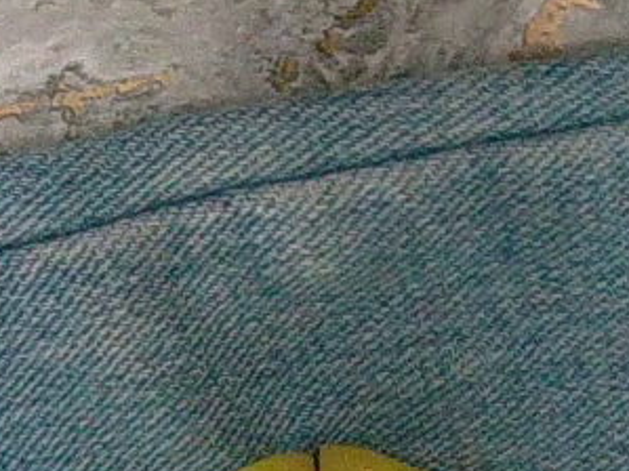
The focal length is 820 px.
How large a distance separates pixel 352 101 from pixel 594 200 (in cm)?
2.7

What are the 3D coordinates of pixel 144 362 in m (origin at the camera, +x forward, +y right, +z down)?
(0.094, -0.019, 0.014)

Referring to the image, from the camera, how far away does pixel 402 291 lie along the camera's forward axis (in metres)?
0.090

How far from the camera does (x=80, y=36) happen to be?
0.085m

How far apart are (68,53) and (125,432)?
0.044 metres

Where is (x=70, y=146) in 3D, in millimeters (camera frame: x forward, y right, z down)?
(88, -26, -10)

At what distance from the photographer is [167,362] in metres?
0.094

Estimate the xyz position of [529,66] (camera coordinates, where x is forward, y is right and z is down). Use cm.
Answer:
(8.3, 2.2, -1.7)

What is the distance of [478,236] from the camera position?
88 millimetres

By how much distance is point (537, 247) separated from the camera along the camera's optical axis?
88 mm

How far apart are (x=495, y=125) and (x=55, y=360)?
0.056 meters

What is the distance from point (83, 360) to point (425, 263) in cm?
4.0

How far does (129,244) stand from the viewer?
9.0 cm

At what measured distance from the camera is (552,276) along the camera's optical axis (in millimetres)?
89

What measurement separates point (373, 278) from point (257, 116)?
0.071 feet

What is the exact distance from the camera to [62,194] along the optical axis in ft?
0.293

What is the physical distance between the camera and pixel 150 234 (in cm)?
9.0
